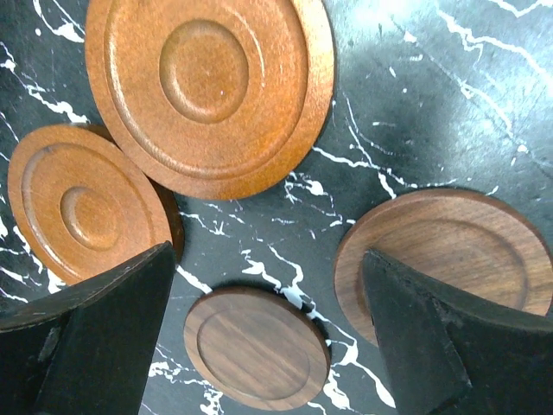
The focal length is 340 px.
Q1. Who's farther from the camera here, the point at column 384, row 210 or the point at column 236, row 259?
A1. The point at column 236, row 259.

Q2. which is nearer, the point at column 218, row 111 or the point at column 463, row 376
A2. The point at column 463, row 376.

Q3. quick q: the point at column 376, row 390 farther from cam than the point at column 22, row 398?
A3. Yep.

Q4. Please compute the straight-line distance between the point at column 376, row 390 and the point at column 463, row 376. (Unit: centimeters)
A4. 14.0 cm.

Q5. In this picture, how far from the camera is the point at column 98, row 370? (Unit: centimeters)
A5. 8.7 cm.

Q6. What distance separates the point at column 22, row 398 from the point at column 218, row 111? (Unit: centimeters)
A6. 11.7 cm.

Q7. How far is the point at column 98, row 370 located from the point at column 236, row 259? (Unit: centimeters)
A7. 10.0 cm.

